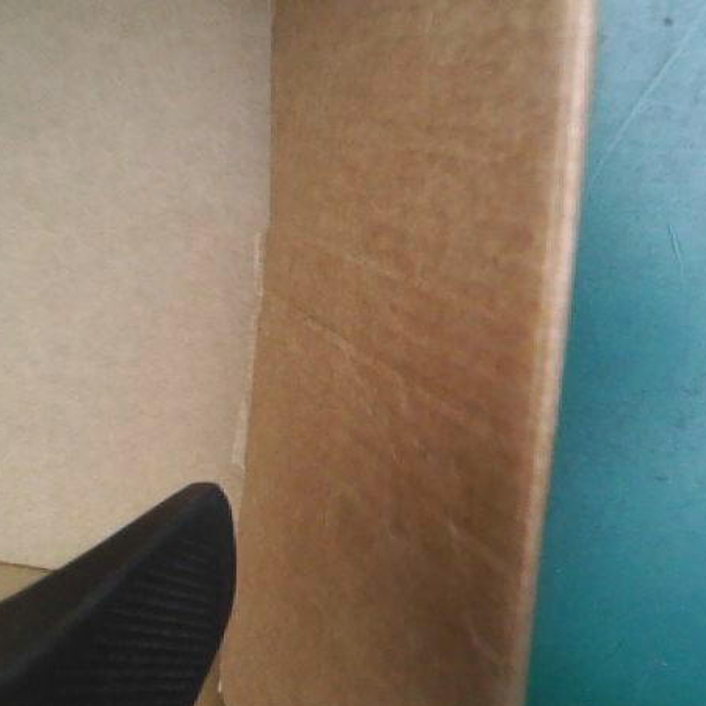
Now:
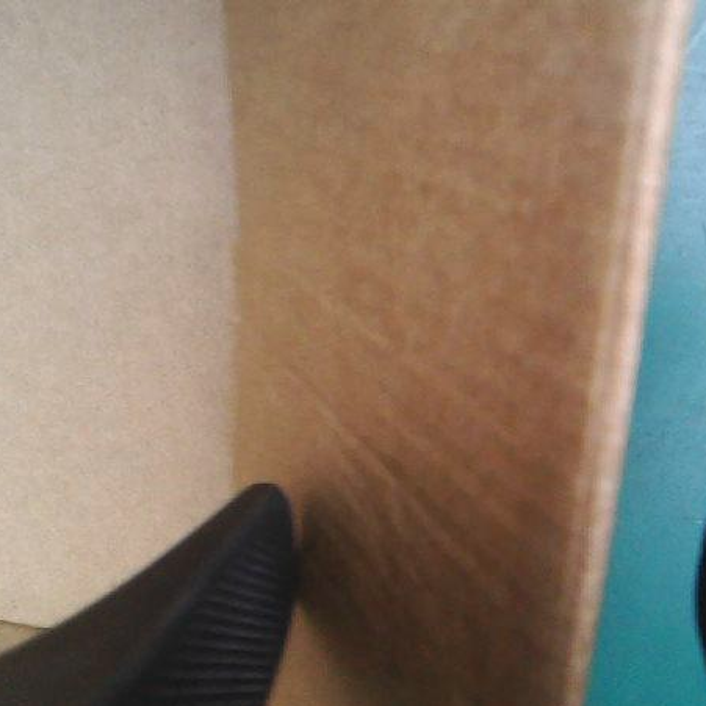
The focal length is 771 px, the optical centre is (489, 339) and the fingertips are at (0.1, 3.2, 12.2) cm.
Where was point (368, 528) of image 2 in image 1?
[379, 424]
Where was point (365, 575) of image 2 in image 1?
[376, 463]
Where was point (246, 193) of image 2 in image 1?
[281, 187]
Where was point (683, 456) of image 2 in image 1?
[655, 422]
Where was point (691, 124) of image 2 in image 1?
[655, 146]
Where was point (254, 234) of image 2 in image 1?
[286, 218]
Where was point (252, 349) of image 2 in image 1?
[277, 313]
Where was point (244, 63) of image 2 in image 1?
[290, 88]
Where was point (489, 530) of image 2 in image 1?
[477, 386]
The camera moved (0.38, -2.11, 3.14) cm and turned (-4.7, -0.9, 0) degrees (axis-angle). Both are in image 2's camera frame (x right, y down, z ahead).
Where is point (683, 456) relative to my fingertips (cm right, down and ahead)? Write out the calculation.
Same point in image 1: (655, 422)
Lens distortion: small
With the camera's turn undone = (655, 422) rotated by (4.7, 0.9, 0) degrees = (667, 359)
Disparity in y = 359 − 456 = -97 px
Pixels from centre = 359 − 339 = 20 px
Depth = (focal length × move down − pixels from centre × move ahead) ÷ disparity = (771 × (-2.11) − 20 × 3.14) ÷ (-97) = (-1626.81 − 62.8) ÷ (-97) = -1689.61 ÷ (-97) = 17.4 cm
Right of the camera = (x − centre x) × depth ÷ focal length = (683 − 489) × 17.4 ÷ 771 = 4.4 cm
Down from the camera = (y − centre y) × depth ÷ focal length = (456 − 339) × 17.4 ÷ 771 = 2.6 cm
Offset = (right, down, depth) − fingertips = (4.4, 2.6, 17.4) − (0.1, 3.2, 12.2) = (4.3, -0.6, 5.2) cm
Would closing now pinch that exact spot? no
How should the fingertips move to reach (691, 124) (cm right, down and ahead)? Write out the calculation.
Same point in image 1: (655, 146)
Lens distortion: small
With the camera's turn undone = (655, 146) rotated by (4.7, 0.9, 0) degrees = (672, 76)
Disparity in y = 76 − 124 = -48 px
Pixels from centre = 76 − 339 = -263 px
Depth = (focal length × move down − pixels from centre × move ahead) ÷ disparity = (771 × (-2.11) − (-263) × 3.14) ÷ (-48) = (-1626.81 − (-825.82)) ÷ (-48) = -800.99 ÷ (-48) = 16.7 cm
Right of the camera = (x − centre x) × depth ÷ focal length = (691 − 489) × 16.7 ÷ 771 = 4.4 cm
Down from the camera = (y − centre y) × depth ÷ focal length = (124 − 339) × 16.7 ÷ 771 = -4.7 cm
Offset = (right, down, depth) − fingertips = (4.4, -4.7, 16.7) − (0.1, 3.2, 12.2) = (4.3, -7.9, 4.5) cm
Would closing now pinch that exact spot? no
